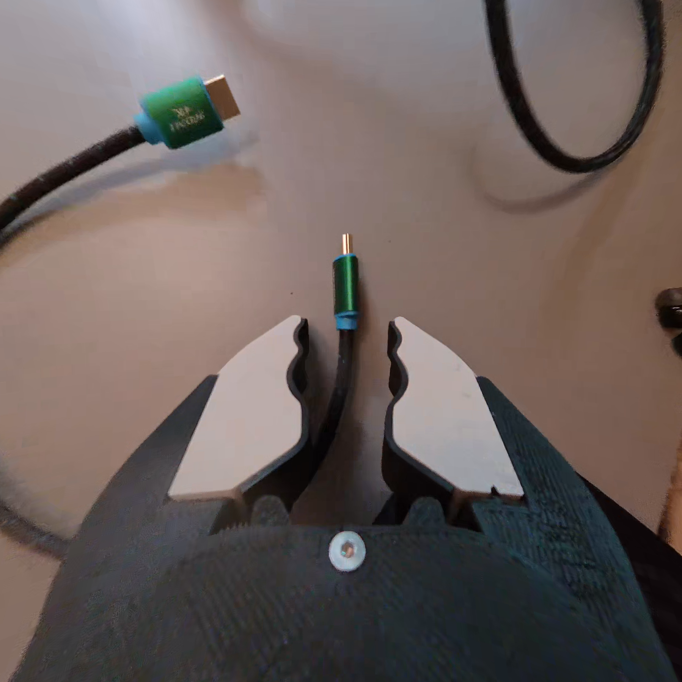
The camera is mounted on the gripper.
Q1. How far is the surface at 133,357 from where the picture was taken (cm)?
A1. 14.2 cm.

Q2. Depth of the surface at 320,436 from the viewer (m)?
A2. 0.143 m.

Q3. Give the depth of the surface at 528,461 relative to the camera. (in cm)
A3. 6.7 cm.

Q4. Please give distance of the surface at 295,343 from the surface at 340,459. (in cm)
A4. 6.9 cm.

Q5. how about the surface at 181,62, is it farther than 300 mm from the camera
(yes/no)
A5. No.

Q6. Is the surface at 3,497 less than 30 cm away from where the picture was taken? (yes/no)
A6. Yes.

